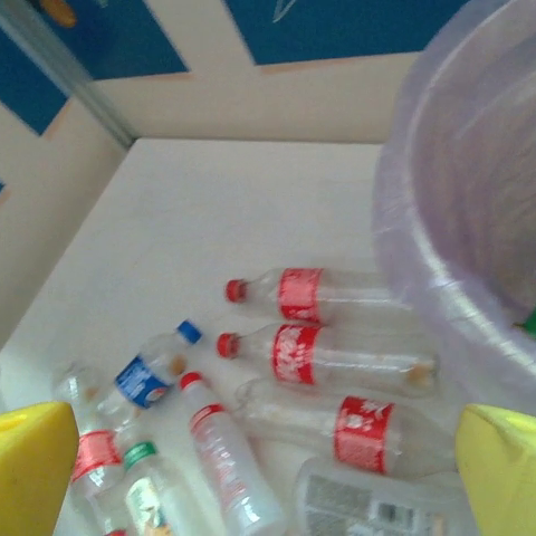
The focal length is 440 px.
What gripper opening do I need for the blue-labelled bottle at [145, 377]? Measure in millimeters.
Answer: 55
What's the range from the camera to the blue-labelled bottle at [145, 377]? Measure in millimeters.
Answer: 518
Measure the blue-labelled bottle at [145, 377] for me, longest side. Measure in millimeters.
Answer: 150
